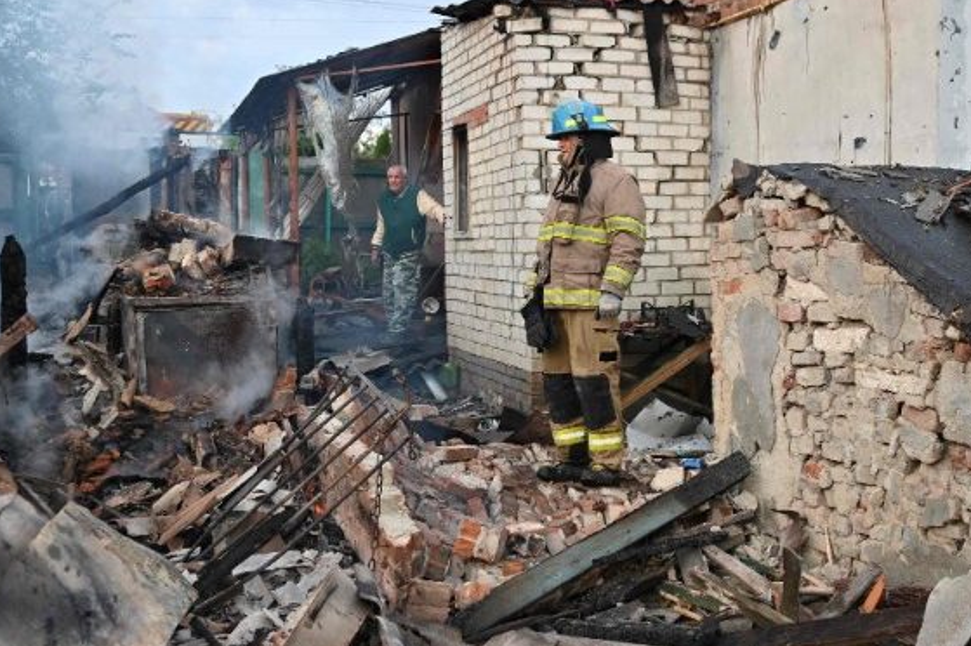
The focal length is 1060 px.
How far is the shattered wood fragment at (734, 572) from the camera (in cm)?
456.6
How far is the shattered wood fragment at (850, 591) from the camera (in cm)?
403.5
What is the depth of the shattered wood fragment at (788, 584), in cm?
405.5
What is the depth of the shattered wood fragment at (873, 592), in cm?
393.8
